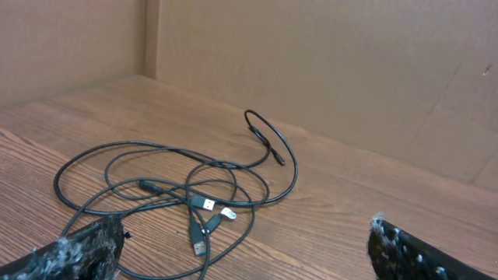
Compute the distance along the gripper's forward axis from the finger tips to the small plug located at <199, 201>. Report lengths in mm. A rough figure will do.

191 millimetres.

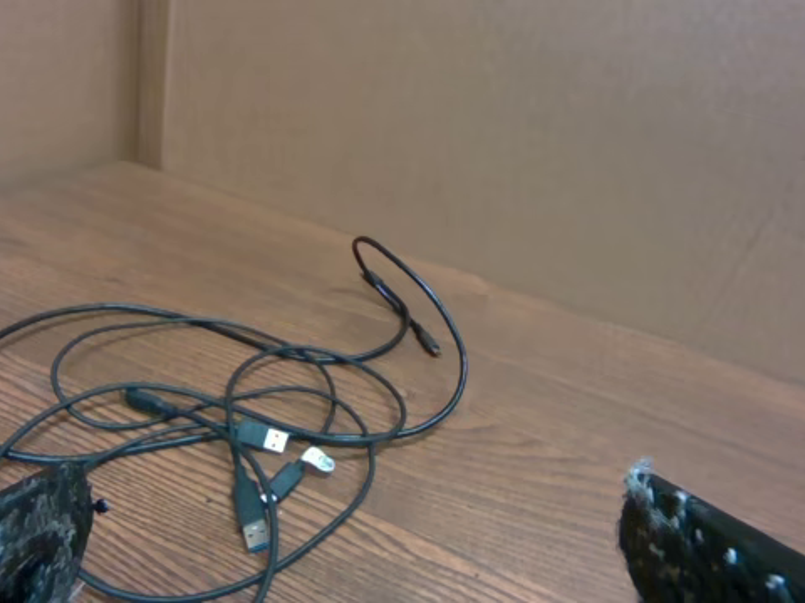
Compute the distance along the gripper's forward axis from the finger tips to the small plug located at <255, 434>. Report lengths in mm. A rough figure will do.

191 millimetres.

